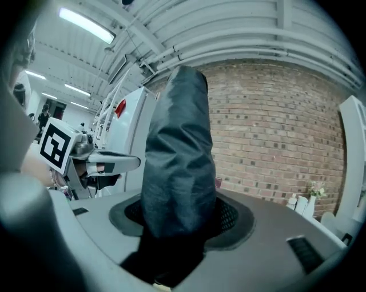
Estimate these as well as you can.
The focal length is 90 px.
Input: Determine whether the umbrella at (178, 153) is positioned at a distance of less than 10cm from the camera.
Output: yes
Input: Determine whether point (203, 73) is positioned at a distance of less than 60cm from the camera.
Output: no
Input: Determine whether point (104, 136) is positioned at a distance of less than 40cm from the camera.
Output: no
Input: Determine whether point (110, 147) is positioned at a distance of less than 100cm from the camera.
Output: yes
